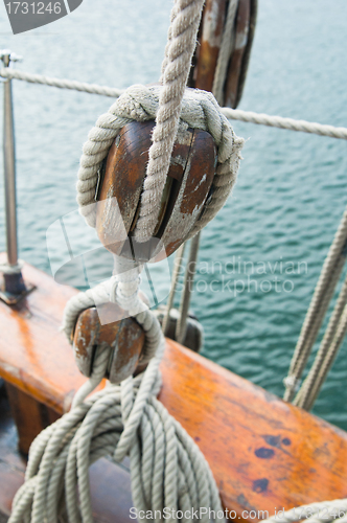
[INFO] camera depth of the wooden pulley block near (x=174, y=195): 0.669 metres
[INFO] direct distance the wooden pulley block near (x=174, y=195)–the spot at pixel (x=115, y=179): 0.061 metres
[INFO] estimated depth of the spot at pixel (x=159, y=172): 0.631 metres
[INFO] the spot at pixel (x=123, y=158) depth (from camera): 0.656 metres
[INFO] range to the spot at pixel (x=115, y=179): 0.661 metres
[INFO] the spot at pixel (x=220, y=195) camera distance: 0.712 metres
